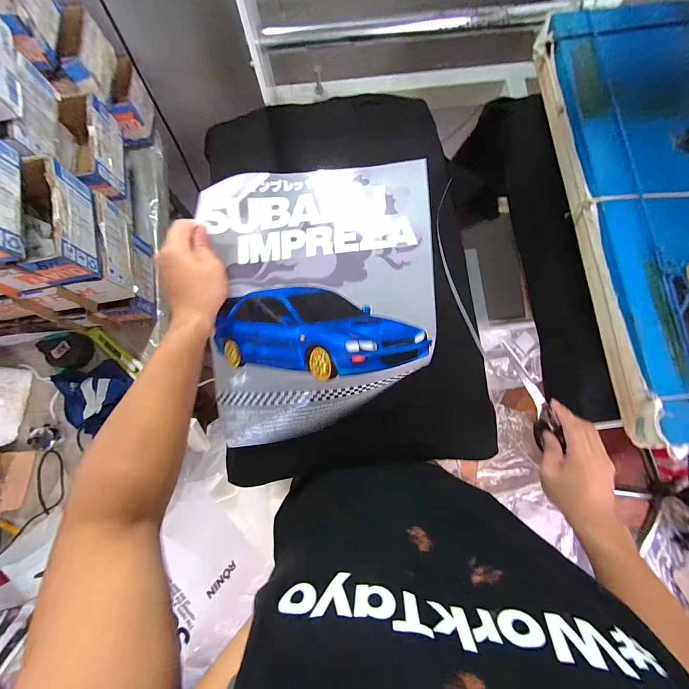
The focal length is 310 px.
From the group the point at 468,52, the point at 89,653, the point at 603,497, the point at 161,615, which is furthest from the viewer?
the point at 468,52

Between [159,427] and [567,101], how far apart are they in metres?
0.688

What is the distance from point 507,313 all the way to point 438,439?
31.8cm

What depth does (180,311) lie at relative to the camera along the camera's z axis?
13.90 inches

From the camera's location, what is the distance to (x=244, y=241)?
0.400m

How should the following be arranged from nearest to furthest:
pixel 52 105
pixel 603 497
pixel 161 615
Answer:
pixel 161 615 → pixel 603 497 → pixel 52 105

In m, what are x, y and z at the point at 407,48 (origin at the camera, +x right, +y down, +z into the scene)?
(0.147, -0.690, 0.728)

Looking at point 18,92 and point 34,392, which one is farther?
point 34,392

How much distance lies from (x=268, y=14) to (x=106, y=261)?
0.613m

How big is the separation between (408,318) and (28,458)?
75.8 centimetres

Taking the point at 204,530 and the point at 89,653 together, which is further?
the point at 204,530

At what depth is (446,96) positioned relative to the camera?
79.9cm

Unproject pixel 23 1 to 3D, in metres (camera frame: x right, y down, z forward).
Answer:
(-0.502, -0.537, 0.489)

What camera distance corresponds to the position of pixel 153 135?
0.714 metres

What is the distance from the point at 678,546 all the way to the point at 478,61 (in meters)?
2.012

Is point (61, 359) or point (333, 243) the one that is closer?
point (333, 243)

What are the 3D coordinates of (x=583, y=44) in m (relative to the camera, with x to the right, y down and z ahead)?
(0.342, -0.429, 0.447)

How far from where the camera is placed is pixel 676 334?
0.383 metres

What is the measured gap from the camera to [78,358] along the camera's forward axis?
60.6 cm

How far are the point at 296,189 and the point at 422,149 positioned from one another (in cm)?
36.3

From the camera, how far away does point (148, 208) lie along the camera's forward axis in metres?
0.682

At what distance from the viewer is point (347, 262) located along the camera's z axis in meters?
0.374

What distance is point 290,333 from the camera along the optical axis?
39.1 centimetres
